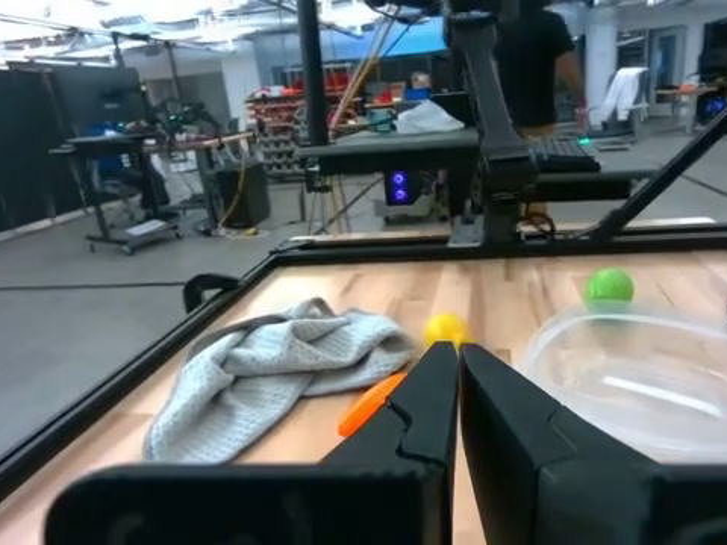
[request] How far into the scene is the point at 633,344, counting from the camera?
[reply] 0.41 m
[request] Find out if the point at 58,247 is farther than 9 m from the camera
[reply] no
[request] What's the distance from my viewpoint to the point at 20,62?
[reply] 4.16 m
[request] What is the distance between the camera and the point at 406,191?
[reply] 3.11 m
[request] Say the depth of the point at 111,342.
[reply] 2.31 m
[request] Say the depth of the point at 38,233.
[reply] 4.69 m
